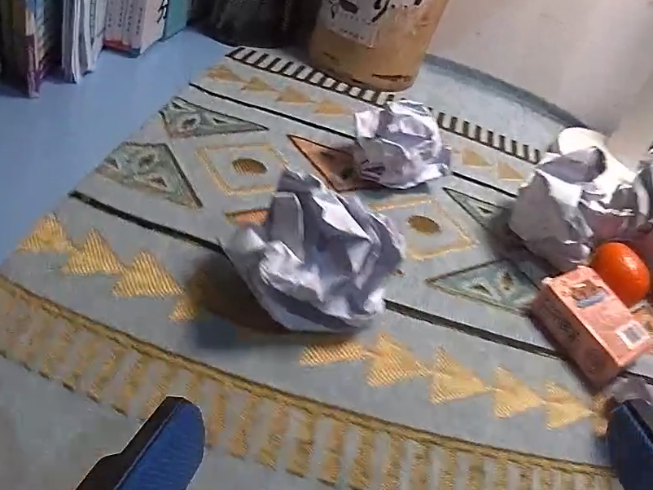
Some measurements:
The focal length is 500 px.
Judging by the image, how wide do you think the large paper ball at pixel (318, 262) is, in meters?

Approx. 0.056 meters

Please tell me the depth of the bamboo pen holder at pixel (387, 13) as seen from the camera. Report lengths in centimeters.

Approx. 33.2 centimeters

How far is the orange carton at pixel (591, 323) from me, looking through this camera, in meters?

Approx. 0.227 meters

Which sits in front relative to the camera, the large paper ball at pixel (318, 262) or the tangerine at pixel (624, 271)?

The large paper ball

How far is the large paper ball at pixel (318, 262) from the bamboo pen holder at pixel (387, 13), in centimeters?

Approx. 23.8 centimeters

